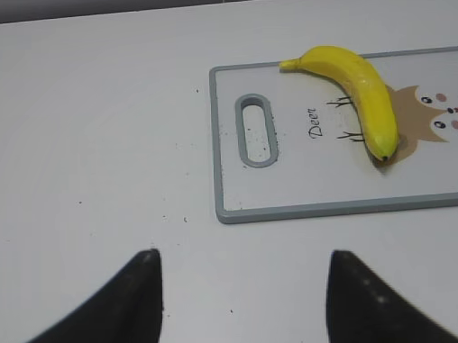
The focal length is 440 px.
Q1. How much does the wrist need to advance for the fingertips to be even with the banana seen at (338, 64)? Tell me briefly.
A1. Approximately 398 millimeters.

Q2. To aim at the banana, where should the TCP go, across and up or down? Reply in plain English.
A2. 109 millimeters to the right and 7 millimeters up to line up with the banana.

